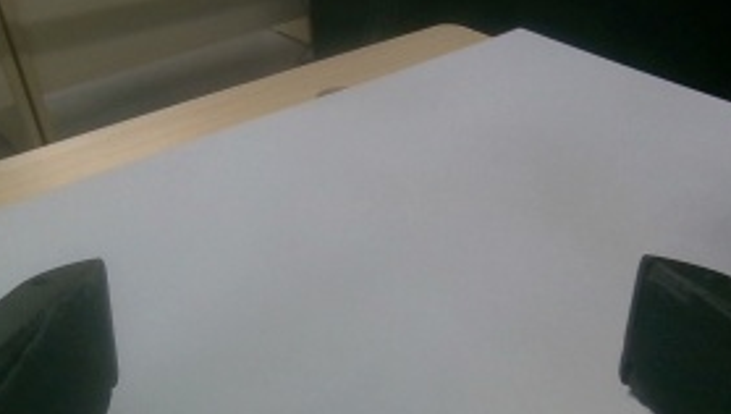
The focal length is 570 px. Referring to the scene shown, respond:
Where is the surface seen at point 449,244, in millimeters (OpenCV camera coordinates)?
(52, 25, 367)

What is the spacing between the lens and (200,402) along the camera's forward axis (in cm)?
26.1

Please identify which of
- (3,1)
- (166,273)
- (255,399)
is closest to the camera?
(255,399)

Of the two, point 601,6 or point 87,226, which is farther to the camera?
point 601,6

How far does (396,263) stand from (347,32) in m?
1.374

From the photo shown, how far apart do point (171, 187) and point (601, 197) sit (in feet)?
1.000

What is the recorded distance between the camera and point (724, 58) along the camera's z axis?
114.3 cm

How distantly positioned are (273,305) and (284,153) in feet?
0.520

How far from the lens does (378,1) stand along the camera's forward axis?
5.126 ft

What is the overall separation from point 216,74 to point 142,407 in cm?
191.1

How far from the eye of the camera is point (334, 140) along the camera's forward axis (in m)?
0.461

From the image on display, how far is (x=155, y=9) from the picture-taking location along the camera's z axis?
1488 millimetres

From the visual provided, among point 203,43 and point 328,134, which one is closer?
point 328,134

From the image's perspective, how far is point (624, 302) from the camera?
337 millimetres

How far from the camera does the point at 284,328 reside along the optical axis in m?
0.301

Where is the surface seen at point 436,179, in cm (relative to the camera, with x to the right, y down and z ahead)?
(5.0, -1.9, 42.5)

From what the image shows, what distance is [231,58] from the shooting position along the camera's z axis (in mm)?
2141

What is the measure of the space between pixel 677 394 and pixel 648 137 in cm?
45.7

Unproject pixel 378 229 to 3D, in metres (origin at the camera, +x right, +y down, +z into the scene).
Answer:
(0.008, 0.015, 0.375)

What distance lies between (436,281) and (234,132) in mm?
219

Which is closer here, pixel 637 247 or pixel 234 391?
pixel 234 391

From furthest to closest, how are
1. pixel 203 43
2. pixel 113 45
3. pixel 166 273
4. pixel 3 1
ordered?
1. pixel 203 43
2. pixel 113 45
3. pixel 3 1
4. pixel 166 273

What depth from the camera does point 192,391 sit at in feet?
0.871
